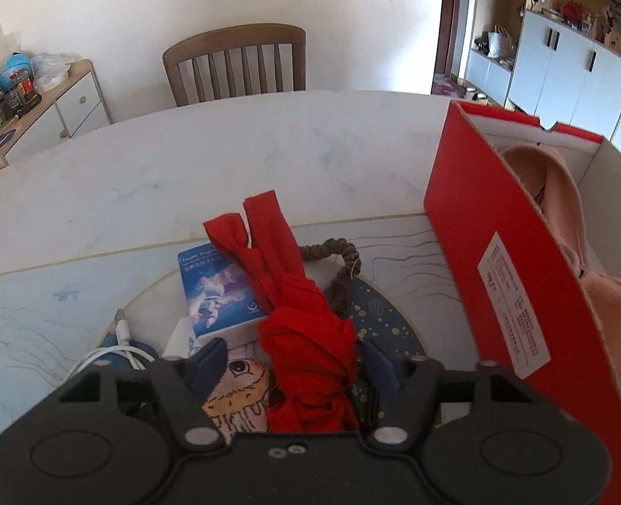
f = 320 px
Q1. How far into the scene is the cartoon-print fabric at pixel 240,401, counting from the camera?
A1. Close to 14.7cm.

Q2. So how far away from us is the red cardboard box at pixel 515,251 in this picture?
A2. I'd estimate 14.3cm.

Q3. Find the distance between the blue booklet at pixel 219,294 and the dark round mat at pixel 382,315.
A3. approx 10.9cm

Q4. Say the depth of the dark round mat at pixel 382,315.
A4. It's about 21.2cm away.

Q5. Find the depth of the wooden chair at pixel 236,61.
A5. The camera is 88.7cm from the wooden chair at pixel 236,61.

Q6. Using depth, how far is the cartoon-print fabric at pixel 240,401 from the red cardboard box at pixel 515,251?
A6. Roughly 16.2cm.

